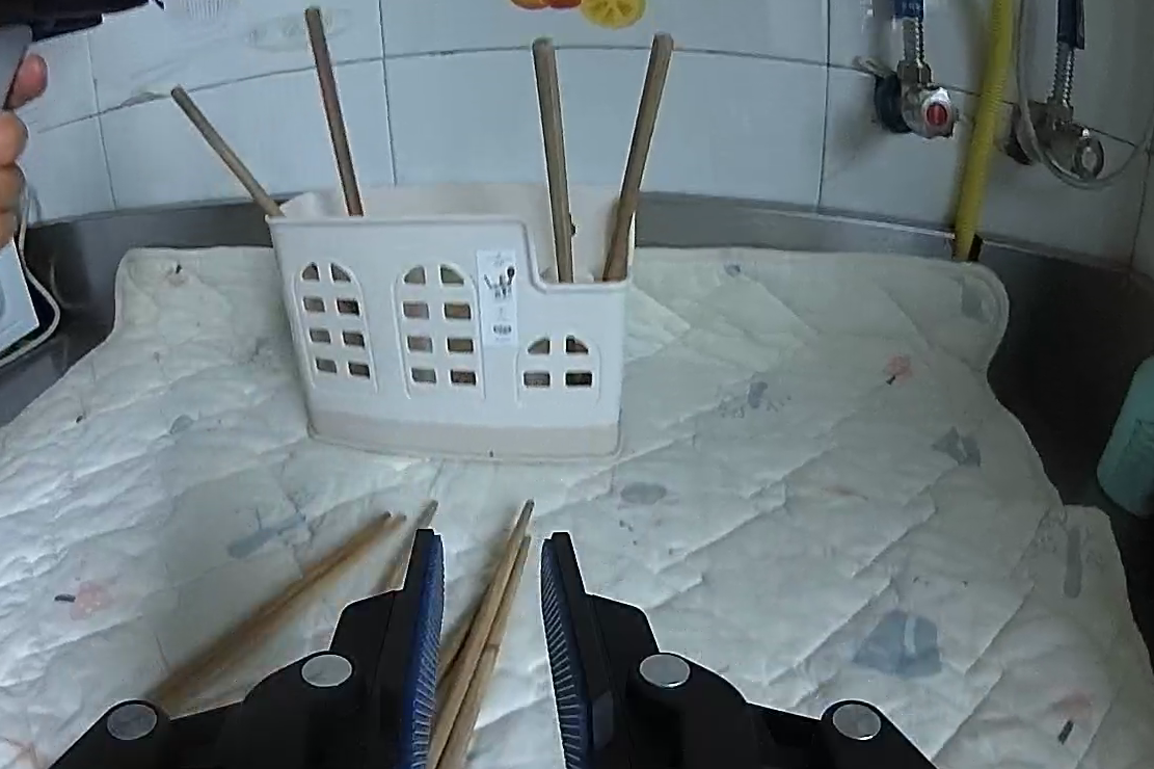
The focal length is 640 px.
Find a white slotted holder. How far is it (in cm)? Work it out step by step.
Location: (457, 329)
Edge pixels: (285, 313), (625, 338)
Span in pixels = sqrt((625 - 285)^2 + (338 - 313)^2) = 341 px
Physical span ≈ 19.1 cm
Distance = focal length * physical span / span in pixels = 640 * 19.1 / 341 = 35.8 cm
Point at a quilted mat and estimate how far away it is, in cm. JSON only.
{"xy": [797, 513], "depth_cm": 30.6}
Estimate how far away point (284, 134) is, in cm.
49.9
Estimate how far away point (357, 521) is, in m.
0.327
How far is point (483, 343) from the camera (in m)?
0.332
